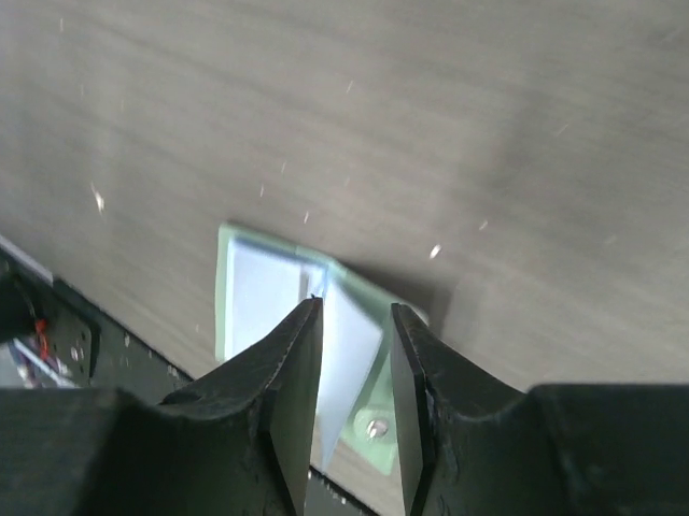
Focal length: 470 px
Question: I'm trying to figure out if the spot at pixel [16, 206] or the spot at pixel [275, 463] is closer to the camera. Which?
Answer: the spot at pixel [275, 463]

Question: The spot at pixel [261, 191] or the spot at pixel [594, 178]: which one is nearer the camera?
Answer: the spot at pixel [594, 178]

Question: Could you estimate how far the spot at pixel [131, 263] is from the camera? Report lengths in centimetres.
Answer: 37.4 centimeters

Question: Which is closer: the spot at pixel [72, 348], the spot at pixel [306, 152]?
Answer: the spot at pixel [306, 152]

